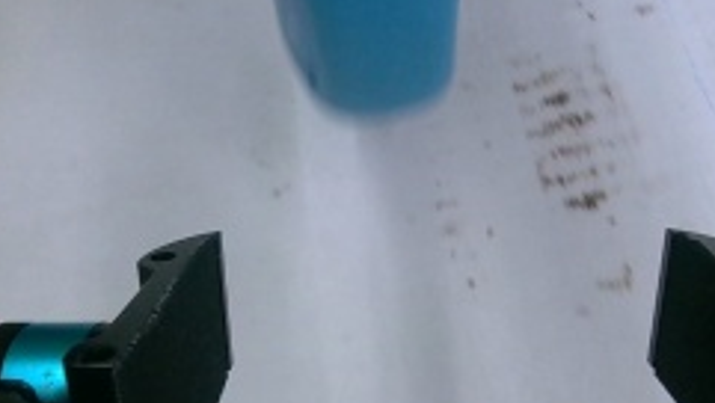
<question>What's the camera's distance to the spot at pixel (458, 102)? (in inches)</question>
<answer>10.5 in</answer>
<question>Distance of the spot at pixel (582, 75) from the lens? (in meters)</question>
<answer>0.269 m</answer>
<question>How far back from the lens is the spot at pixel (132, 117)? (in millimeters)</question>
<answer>273 mm</answer>
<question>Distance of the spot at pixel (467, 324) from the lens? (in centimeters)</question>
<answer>23.3 cm</answer>
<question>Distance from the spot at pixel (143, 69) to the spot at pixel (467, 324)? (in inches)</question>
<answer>6.8 in</answer>
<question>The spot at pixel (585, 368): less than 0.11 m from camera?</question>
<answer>no</answer>
